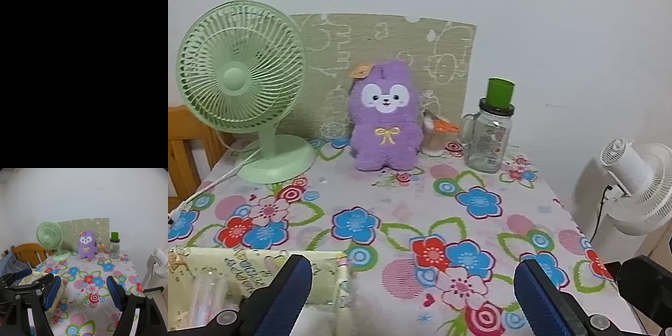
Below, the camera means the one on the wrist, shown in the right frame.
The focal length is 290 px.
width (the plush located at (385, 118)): 13.4 cm
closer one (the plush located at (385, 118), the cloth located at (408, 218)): the cloth
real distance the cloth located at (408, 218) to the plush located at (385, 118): 19.2 cm
